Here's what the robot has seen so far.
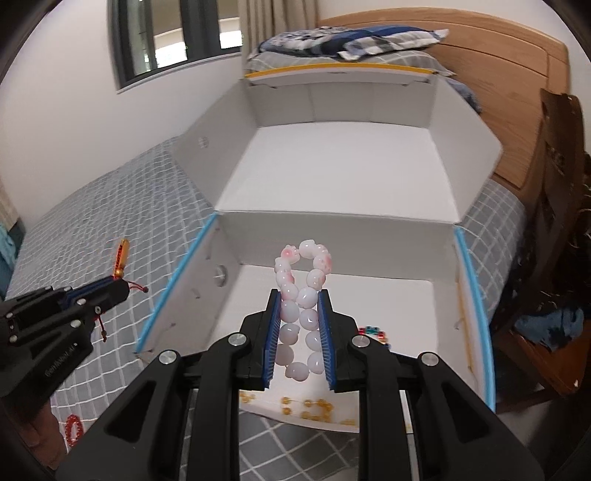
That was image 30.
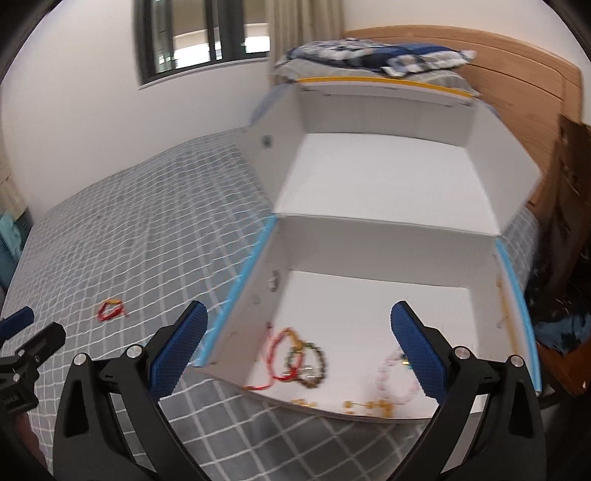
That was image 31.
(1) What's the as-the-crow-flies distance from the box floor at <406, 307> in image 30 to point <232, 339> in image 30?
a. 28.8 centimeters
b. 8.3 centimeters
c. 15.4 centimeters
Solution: a.
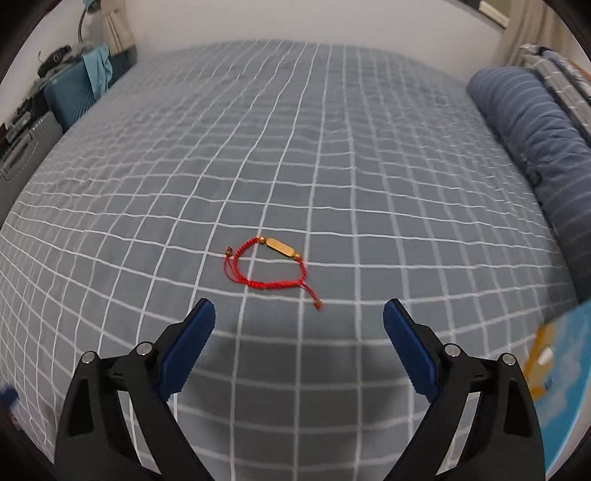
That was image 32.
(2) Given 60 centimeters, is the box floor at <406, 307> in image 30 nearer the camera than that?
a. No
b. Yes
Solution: b.
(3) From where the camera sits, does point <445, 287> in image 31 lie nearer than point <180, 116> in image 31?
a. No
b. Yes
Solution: b.
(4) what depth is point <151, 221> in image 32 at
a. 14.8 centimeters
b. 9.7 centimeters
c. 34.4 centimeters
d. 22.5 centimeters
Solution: d.
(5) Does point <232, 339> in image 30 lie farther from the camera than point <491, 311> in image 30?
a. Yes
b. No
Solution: b.
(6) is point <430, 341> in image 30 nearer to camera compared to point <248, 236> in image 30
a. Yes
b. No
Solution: a.
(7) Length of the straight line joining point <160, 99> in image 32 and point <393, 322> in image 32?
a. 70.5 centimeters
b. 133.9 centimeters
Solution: a.
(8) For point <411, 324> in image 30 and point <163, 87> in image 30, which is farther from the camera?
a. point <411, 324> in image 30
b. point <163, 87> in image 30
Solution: b.
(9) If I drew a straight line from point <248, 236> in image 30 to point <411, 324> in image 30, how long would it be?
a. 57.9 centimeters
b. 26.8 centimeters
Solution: b.
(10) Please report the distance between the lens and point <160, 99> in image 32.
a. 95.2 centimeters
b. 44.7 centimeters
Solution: b.
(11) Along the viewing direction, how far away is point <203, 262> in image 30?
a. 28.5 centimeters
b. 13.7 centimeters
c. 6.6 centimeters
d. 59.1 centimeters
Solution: a.
